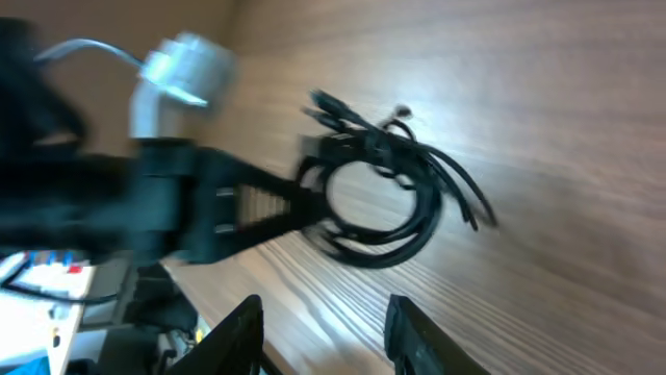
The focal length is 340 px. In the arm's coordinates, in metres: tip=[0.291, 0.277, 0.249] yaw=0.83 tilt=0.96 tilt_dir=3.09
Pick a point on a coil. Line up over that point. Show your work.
Coil: pixel (383, 203)
Where the gripper would land: (537, 288)
Gap right in the image: about -0.152 m
Gap up in the image: about 0.093 m
Image right, in the arm's axes = (cos(yaw), sin(yaw)) = (cos(0.83), sin(0.83)) = (0.675, 0.738)
Image up, in the arm's axes = (-sin(yaw), cos(yaw)) = (-0.738, 0.675)
Move = gap right * image right + gap up * image up = -0.152 * (0.675, 0.738) + 0.093 * (-0.738, 0.675) = (-0.171, -0.049) m
Target = tip + move = (0.291, 0.277) + (-0.171, -0.049) = (0.120, 0.228) m
Length of the move = sqrt((-0.171)^2 + (-0.049)^2) = 0.178 m
Already lined up (within 0.02 m)? 0.178 >= 0.02, so no
